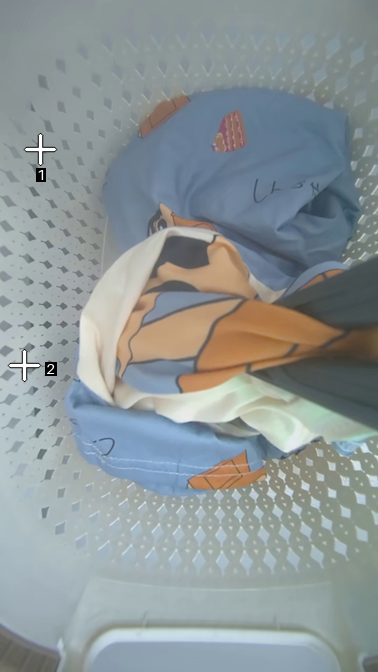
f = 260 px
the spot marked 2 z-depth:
0.124m
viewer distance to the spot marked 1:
0.116m
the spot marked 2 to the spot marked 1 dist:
0.102m
